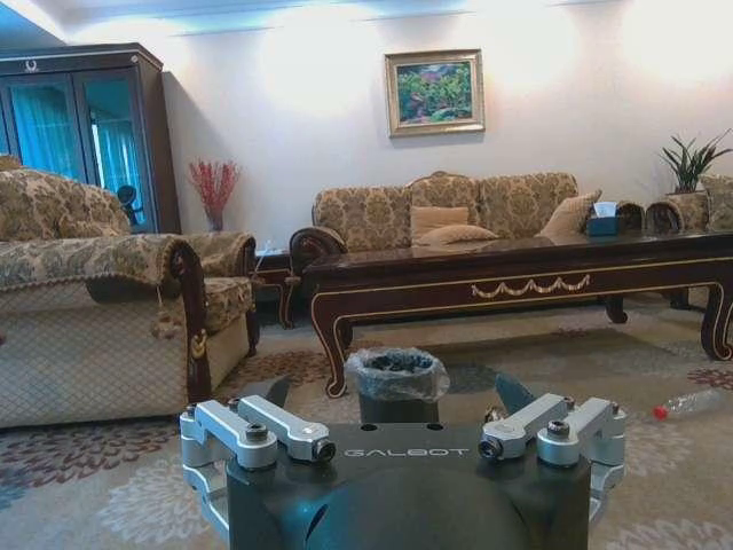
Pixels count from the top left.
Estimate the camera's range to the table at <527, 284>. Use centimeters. 172.5
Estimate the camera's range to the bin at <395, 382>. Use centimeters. 114.4
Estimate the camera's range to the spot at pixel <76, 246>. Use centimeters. 139.7
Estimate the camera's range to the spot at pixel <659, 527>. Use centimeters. 89.7
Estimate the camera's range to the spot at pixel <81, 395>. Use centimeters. 153.3
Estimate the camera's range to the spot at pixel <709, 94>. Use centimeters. 377.1
